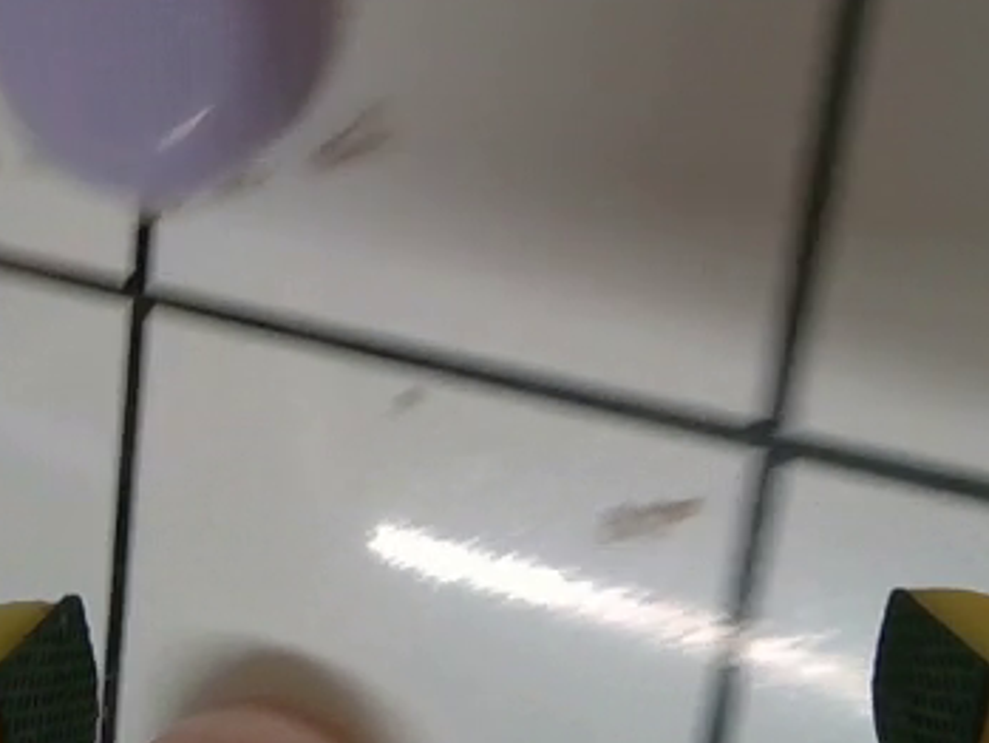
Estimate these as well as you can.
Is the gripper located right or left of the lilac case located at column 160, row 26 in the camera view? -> right
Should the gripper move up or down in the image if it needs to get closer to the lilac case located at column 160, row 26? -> up
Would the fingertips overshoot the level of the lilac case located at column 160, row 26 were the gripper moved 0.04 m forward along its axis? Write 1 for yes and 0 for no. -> 0
